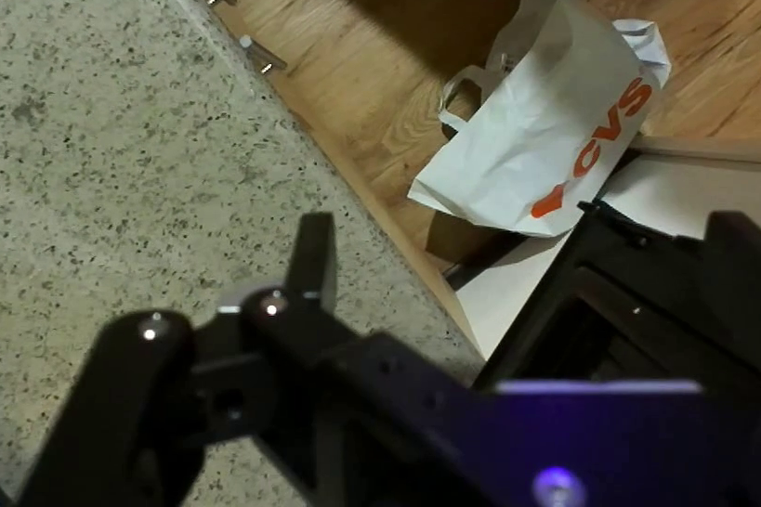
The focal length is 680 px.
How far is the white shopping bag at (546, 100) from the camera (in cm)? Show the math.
Physical size ≈ 33.5 cm
Edges: (476, 224), (595, 14)
Size in pixels = sqrt((595 - 476)^2 + (224 - 14)^2) = 241 px
Depth = focal length * physical size / size in pixels = 680 * 33.5 / 241 = 94.5 cm
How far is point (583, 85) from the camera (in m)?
0.93
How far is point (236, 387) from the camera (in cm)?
11.3
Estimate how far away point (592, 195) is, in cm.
102.3
